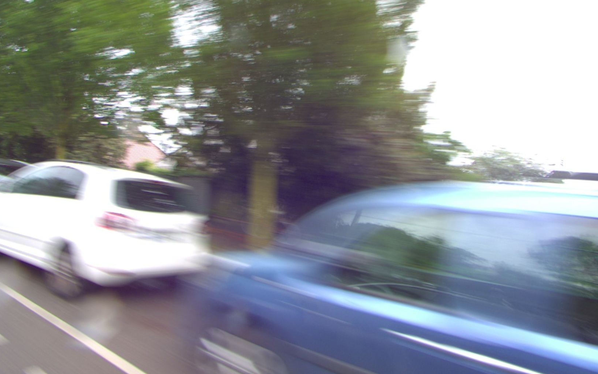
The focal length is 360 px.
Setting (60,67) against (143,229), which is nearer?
(143,229)

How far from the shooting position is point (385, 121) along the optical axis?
7.73m

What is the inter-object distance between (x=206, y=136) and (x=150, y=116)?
3675mm

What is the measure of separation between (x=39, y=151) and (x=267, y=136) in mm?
20129

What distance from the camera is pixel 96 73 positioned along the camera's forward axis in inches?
371

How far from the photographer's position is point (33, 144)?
784 inches

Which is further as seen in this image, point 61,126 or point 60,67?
point 61,126

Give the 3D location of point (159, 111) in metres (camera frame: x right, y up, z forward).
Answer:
(-4.42, 2.31, 11.69)

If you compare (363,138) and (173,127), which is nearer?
(363,138)

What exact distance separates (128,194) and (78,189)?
1.97ft

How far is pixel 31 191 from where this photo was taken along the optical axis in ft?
16.6

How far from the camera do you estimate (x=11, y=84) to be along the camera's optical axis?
1072cm

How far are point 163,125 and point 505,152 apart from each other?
2726 cm

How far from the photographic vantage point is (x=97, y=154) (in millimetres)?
18966

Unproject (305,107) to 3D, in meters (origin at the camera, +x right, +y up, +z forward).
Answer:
(0.10, 1.23, 5.89)

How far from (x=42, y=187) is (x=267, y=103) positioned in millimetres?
3404

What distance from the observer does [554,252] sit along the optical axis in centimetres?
167

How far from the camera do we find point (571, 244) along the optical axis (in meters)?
1.57

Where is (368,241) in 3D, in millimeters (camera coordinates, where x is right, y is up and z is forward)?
(716, -539, 3668)

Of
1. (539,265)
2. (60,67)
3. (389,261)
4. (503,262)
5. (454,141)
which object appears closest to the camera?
(539,265)

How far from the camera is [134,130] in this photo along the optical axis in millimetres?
11619

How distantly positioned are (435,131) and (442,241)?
25.6ft

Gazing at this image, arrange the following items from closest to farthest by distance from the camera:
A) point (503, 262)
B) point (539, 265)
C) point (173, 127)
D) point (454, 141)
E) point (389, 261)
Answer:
point (539, 265), point (503, 262), point (389, 261), point (454, 141), point (173, 127)
